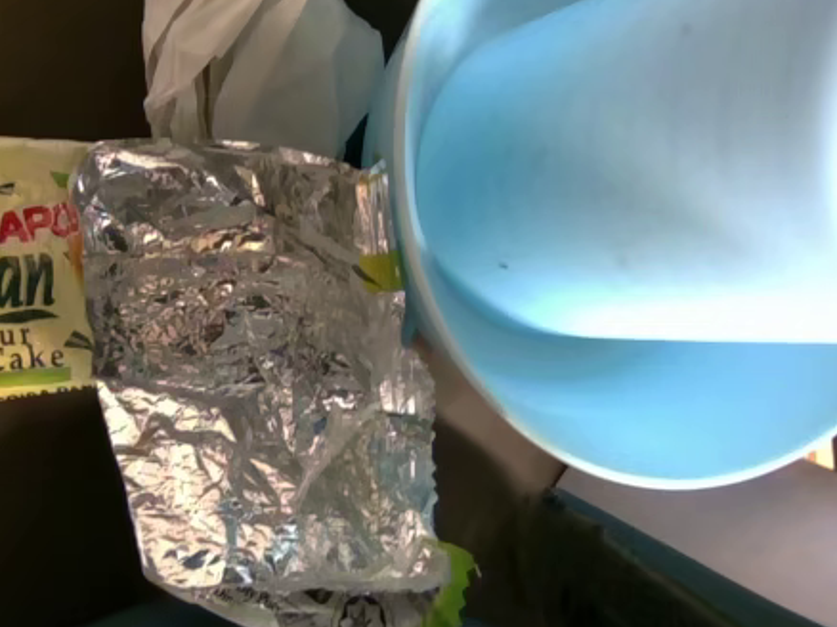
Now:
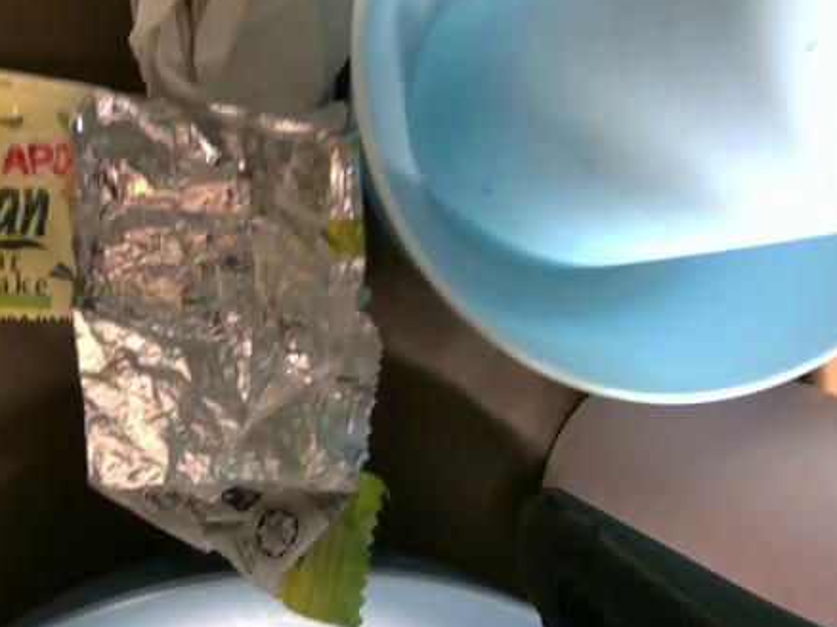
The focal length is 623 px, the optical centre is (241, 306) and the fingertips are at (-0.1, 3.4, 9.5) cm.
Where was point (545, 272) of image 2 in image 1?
[547, 341]
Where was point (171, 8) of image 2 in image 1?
[192, 81]
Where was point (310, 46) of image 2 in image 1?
[324, 113]
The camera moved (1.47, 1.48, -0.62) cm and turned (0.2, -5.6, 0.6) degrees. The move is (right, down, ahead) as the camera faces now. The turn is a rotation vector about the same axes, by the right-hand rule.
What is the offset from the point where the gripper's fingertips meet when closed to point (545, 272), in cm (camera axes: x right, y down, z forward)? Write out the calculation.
Same point in image 1: (547, 341)
Lens distortion: small
Without the rotation = (547, 341) rotated by (-0.2, 5.6, -0.6) degrees = (627, 341)
Shift in x = 627 - 545 = 82 px
Pixels from centre = 627 - 241 = 386 px
Depth = (focal length · move right - pixels from centre · move ahead) / shift = (623 · 1.47 - 386 · (-0.62)) / 82 = (915.81 - (-239.32)) / 82 = 1155.13 / 82 = 14.1 cm
Right of the camera = (x - centre x) · depth / focal length = (545 - 241) · 14.1 / 623 = 6.9 cm
Down from the camera = (y - centre y) · depth / focal length = (272 - 306) · 14.1 / 623 = -0.8 cm
Offset = (right, down, depth) - fingertips = (6.9, -0.8, 14.1) - (-0.1, 3.4, 9.5) = (7.0, -4.2, 4.6) cm
If I closed now, would that point be between the fingertips? no
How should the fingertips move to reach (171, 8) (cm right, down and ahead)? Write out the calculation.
Same point in image 1: (192, 81)
Lens distortion: small
Without the rotation = (192, 81) rotated by (-0.2, 5.6, -0.6) degrees = (251, 84)
Shift in x = 251 - 171 = 80 px
Pixels from centre = 251 - 241 = 10 px
Depth = (focal length · move right - pixels from centre · move ahead) / shift = (623 · 1.47 - 10 · (-0.62)) / 80 = (915.81 - (-6.2)) / 80 = 922.01 / 80 = 11.5 cm
Right of the camera = (x - centre x) · depth / focal length = (171 - 241) · 11.5 / 623 = -1.3 cm
Down from the camera = (y - centre y) · depth / focal length = (8 - 306) · 11.5 / 623 = -5.5 cm
Offset = (right, down, depth) - fingertips = (-1.3, -5.5, 11.5) - (-0.1, 3.4, 9.5) = (-1.2, -8.9, 2.0) cm
If I closed now, would that point be between the fingertips? no
